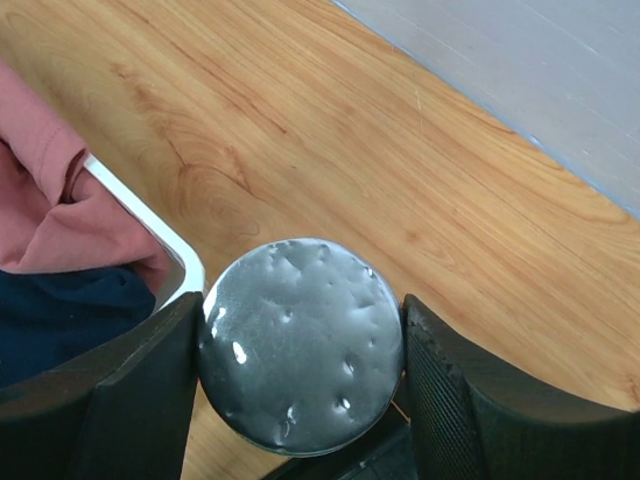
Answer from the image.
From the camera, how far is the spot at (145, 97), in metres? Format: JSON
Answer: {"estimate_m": 0.320}
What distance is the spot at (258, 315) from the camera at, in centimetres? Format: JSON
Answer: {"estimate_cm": 13.3}
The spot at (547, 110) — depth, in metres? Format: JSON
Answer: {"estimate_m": 0.287}
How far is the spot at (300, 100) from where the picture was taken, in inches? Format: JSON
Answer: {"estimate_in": 12.6}
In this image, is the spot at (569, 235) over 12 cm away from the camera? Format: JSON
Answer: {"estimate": true}
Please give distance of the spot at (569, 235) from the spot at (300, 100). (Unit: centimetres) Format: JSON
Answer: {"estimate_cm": 18.6}
